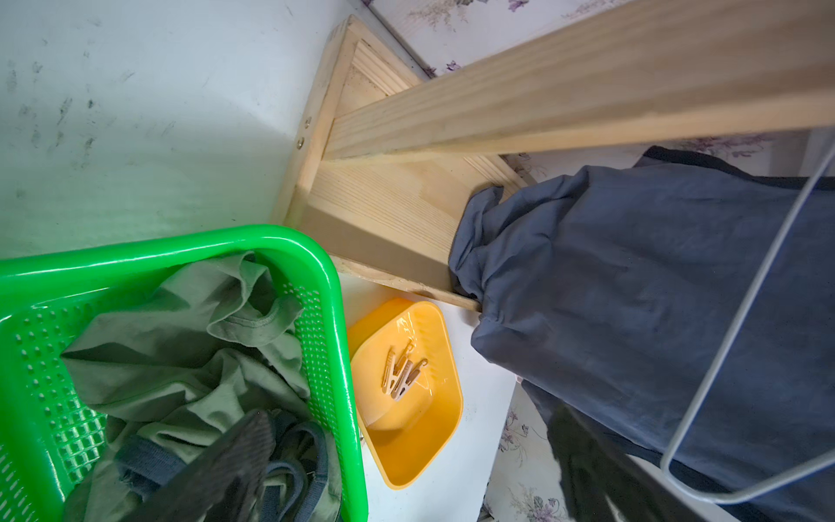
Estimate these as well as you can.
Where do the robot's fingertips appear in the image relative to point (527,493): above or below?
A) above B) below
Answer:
A) above
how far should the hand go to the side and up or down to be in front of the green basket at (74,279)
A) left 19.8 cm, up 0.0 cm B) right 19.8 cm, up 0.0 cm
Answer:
A) left 19.8 cm, up 0.0 cm
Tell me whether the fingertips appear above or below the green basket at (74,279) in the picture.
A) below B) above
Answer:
A) below
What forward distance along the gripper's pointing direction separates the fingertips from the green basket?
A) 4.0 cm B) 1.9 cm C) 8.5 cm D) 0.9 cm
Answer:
C) 8.5 cm
